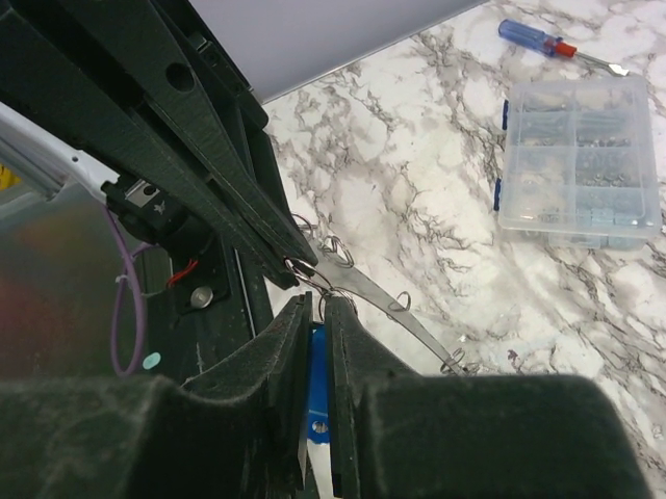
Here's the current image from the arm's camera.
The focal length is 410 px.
Quick one: depth of the surface at (603, 94) (mm)? Number only.
=> 452
Depth check: is the surface at (418, 267) in front of the surface at (21, 367) from the camera's point of view?
=> Yes.
From where this photo was taken, how far away is the surface at (136, 421) (mm)? Number only.
=> 33
Looking at this photo, what's the depth of the surface at (47, 145) (mm)? Number only.
=> 393
What distance separates the surface at (430, 73) from the camera (mm)? Number only.
=> 596
